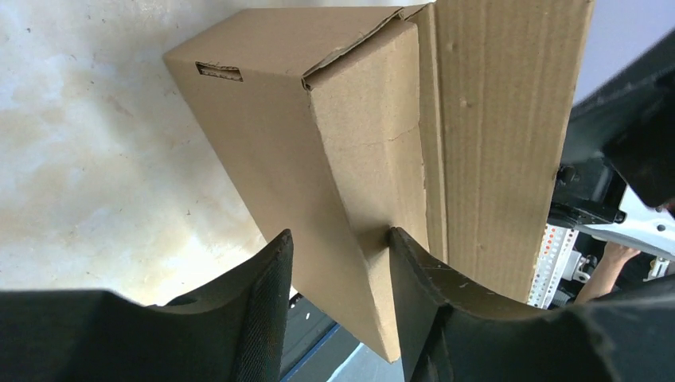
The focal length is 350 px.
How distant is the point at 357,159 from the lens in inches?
4.48

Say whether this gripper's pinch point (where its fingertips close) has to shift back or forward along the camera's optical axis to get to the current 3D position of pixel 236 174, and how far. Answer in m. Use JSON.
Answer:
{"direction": "forward", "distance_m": 0.027}

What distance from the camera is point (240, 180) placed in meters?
0.177

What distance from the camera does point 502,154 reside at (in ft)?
0.420

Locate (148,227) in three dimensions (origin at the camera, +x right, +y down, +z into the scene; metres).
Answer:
(-0.093, 0.017, 0.164)

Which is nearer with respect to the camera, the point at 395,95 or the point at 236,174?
the point at 395,95

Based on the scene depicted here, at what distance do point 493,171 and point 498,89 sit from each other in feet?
0.115

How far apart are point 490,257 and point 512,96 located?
0.276 ft

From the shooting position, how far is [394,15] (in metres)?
0.108

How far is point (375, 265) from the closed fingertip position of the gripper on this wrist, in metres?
0.019

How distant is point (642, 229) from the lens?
353mm

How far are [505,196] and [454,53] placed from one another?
0.062 meters

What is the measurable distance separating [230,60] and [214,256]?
0.398 feet

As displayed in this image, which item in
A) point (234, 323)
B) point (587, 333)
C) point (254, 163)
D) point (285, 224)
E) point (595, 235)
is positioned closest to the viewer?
point (587, 333)

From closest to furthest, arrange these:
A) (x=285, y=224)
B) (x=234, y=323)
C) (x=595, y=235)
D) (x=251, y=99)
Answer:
(x=234, y=323)
(x=251, y=99)
(x=285, y=224)
(x=595, y=235)

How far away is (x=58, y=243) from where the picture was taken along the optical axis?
0.455ft

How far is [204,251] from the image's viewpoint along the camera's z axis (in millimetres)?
192

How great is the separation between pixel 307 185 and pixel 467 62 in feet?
0.224

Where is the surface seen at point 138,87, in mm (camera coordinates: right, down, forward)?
(-86, -43, 143)

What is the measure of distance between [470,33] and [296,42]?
0.054 metres

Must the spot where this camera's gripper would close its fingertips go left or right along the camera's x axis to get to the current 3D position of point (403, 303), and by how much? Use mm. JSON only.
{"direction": "right", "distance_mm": 20}

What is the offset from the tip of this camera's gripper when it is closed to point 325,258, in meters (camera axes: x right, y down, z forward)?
(-0.009, 0.013, 0.015)

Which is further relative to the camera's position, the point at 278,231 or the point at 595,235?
the point at 595,235

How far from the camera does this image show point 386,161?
12.5cm

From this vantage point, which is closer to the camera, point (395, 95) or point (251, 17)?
point (395, 95)

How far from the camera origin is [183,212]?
175 mm

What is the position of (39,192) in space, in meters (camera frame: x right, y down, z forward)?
(-0.115, 0.000, 0.129)
